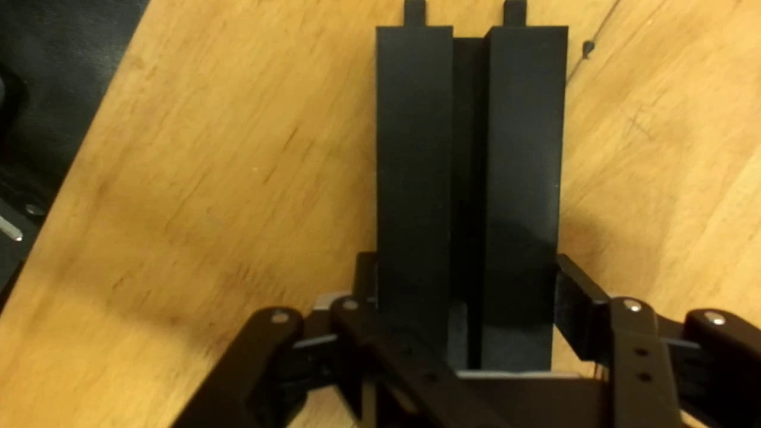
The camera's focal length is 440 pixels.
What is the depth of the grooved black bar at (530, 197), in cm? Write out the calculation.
True size: about 2.5 cm
Edges: (486, 197), (558, 198)
Apparent size = sqrt((558 - 486)^2 + (198 - 197)^2) = 72 px
Distance from the camera = focal length * true size / apparent size = 440 * 2.5 / 72 = 15.3 cm
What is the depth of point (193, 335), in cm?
17.4
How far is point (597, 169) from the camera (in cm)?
16.5
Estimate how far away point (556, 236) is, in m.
0.15
